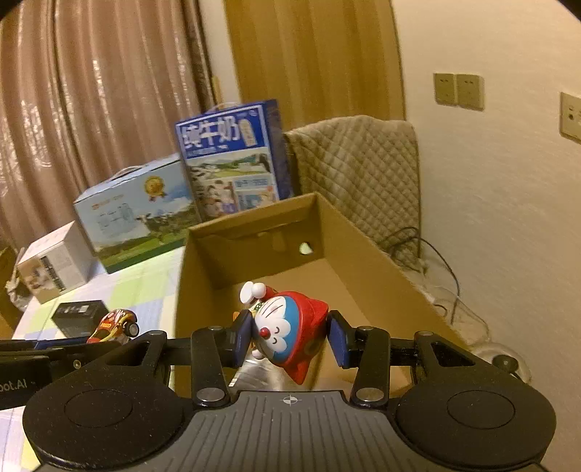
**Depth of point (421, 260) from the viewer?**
~0.906 metres

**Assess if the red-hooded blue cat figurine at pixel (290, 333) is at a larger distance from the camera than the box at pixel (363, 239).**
No

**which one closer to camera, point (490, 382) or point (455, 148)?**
Point (490, 382)

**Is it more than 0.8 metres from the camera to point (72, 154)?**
Yes

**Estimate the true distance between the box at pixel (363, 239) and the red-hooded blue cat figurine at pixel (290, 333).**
~0.208 metres

